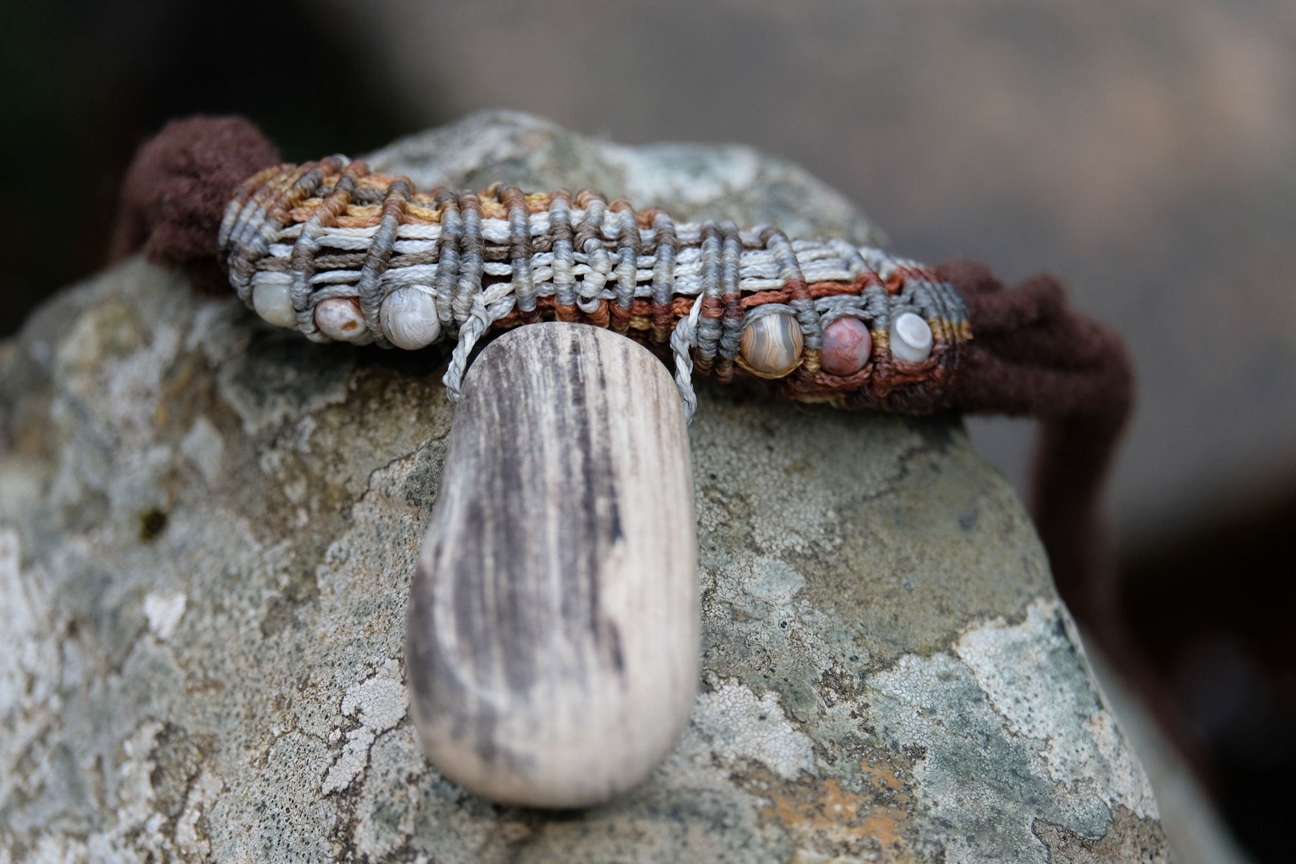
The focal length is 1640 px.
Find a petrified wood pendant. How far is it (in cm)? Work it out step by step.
Pixel: (557, 572)
Endpoints: (538, 805), (580, 327)
Span in pixels = sqrt((580 - 538)^2 + (805 - 327)^2) = 480 px
Actual span: about 4.0 cm
Depth = focal length * actual span / span in pixels = 1640 * 4.0 / 480 = 13.7 cm
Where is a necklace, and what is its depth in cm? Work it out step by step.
Pixel: (659, 305)
Endpoints: (123, 243), (1095, 484)
Span in pixels = sqrt((1095 - 123)^2 + (484 - 243)^2) = 1001 px
Actual span: about 9.6 cm
Depth = focal length * actual span / span in pixels = 1640 * 9.6 / 1001 = 15.7 cm
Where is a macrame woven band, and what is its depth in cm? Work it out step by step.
Pixel: (587, 275)
Endpoints: (224, 218), (971, 332)
Span in pixels = sqrt((971 - 224)^2 + (332 - 218)^2) = 756 px
Actual span: about 7.2 cm
Depth = focal length * actual span / span in pixels = 1640 * 7.2 / 756 = 15.6 cm
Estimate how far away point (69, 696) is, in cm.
17.6
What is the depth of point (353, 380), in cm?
17.0
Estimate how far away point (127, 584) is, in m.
0.176
